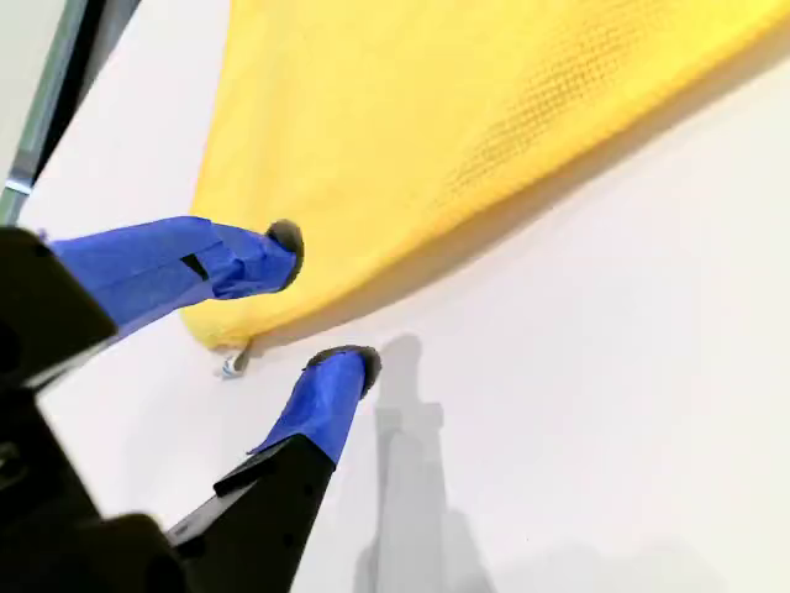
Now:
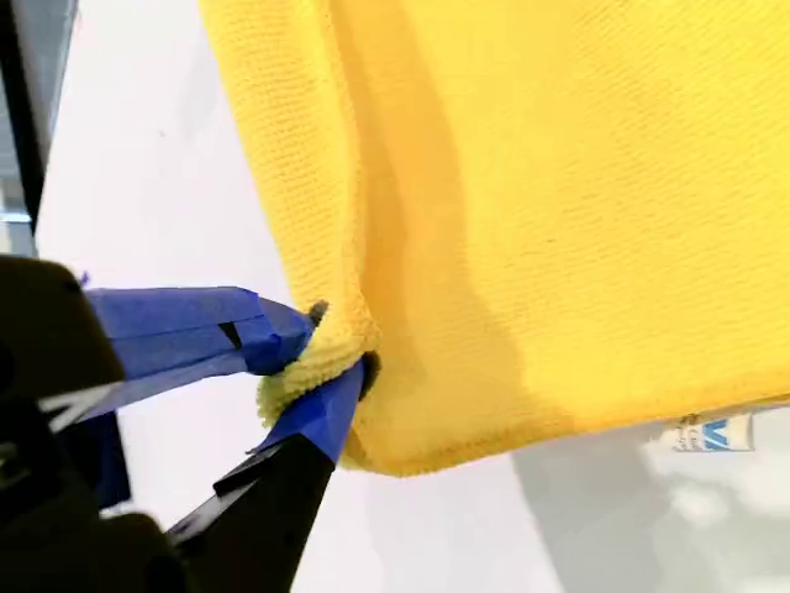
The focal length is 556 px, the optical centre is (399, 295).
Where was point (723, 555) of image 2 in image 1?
[222, 434]
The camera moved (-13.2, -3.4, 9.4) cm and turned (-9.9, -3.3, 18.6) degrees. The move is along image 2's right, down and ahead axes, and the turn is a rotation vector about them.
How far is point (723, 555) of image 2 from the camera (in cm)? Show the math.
Same point in image 1: (222, 434)
Lens distortion: small
Corrected for the turn = (222, 434) rotated by (9.9, 3.3, -18.6) degrees = (297, 377)
Disparity in x = 297 - 723 = -426 px
Pixels from centre = 297 - 399 = -102 px
Depth = (focal length * move right - pixels from centre * move ahead) / disparity = (556 * (-13.2) - (-102) * 9.4) / (-426) = (-7339.2 - (-958.8)) / (-426) = -6380.4 / (-426) = 15.0 cm
